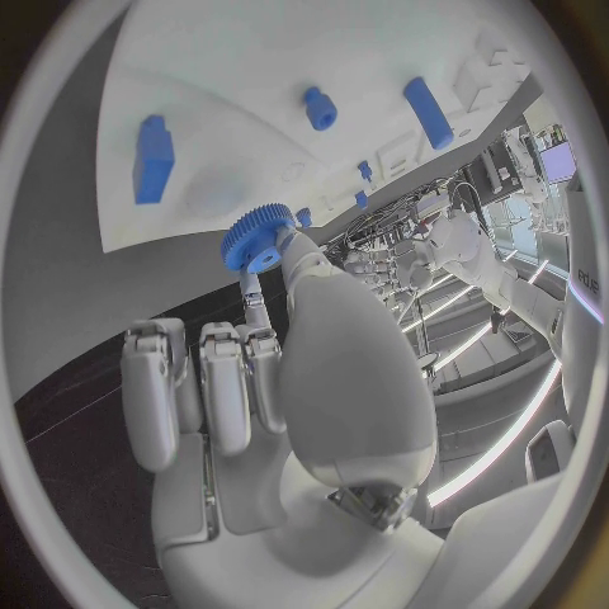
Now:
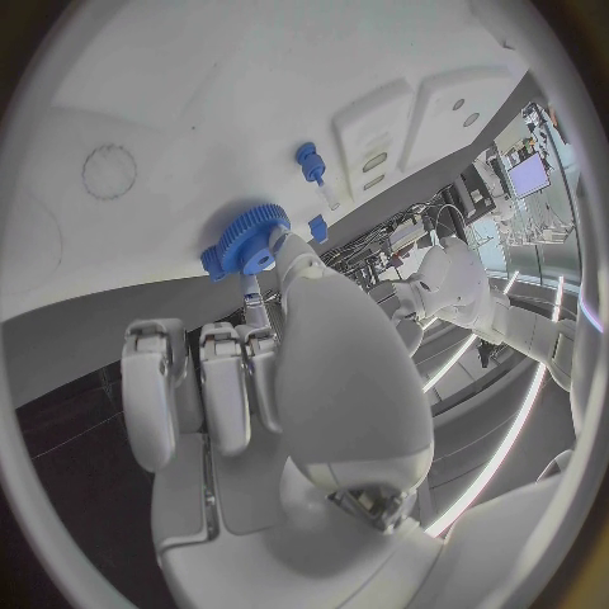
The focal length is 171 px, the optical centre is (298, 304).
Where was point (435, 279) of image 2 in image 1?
[441, 238]
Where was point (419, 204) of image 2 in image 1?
[442, 179]
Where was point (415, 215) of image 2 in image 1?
[438, 187]
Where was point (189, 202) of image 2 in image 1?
[309, 184]
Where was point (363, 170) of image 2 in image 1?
[391, 168]
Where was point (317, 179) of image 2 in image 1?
[367, 177]
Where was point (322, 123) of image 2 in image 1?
[372, 153]
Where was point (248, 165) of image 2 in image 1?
[337, 171]
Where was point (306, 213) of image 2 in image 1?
[354, 191]
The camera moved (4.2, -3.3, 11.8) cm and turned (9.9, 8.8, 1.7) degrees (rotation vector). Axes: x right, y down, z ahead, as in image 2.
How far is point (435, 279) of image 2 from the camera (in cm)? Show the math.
In image 1: (441, 238)
Lens distortion: too large to triangulate
Estimated depth ≈ 19.1 cm
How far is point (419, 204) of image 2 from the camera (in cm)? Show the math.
In image 1: (442, 179)
Lens distortion: too large to triangulate
Estimated depth ≈ 44.4 cm
